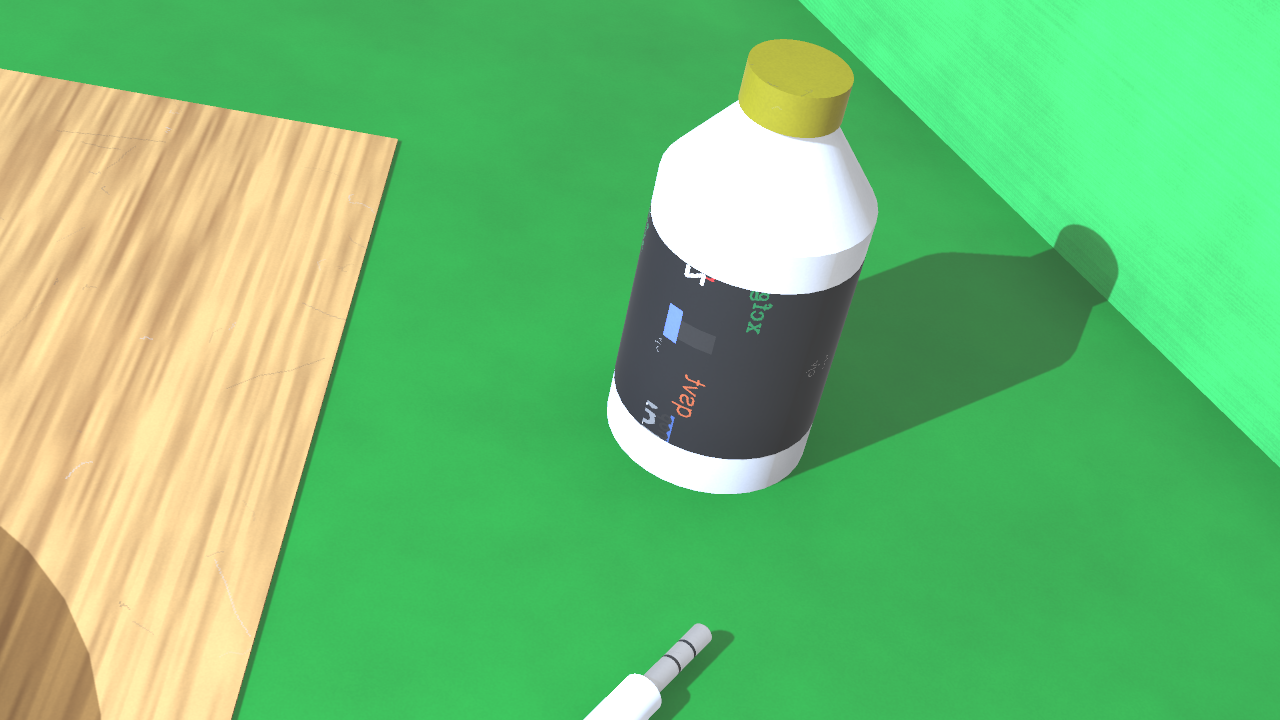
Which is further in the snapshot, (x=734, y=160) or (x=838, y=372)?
(x=838, y=372)

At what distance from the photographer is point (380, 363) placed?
1.923 ft

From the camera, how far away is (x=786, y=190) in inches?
19.95

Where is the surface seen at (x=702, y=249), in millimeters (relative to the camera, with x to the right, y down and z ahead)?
(18, -31, 514)

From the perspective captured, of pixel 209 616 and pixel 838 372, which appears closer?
pixel 209 616

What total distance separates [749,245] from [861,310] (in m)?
0.153

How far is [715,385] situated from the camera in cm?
53.9

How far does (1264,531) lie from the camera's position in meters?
0.599

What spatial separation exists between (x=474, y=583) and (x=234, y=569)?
6.7cm

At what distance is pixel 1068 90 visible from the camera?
680 mm

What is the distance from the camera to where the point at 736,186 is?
20.02 inches

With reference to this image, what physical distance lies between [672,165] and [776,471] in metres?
0.107

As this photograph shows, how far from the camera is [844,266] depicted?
521mm

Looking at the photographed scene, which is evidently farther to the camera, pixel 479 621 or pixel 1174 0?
pixel 1174 0

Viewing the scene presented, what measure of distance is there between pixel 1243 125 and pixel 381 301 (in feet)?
0.960

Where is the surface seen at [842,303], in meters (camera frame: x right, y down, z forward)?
(0.059, -0.016, 0.535)

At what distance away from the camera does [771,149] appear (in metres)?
0.506

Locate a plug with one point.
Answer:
[648,687]
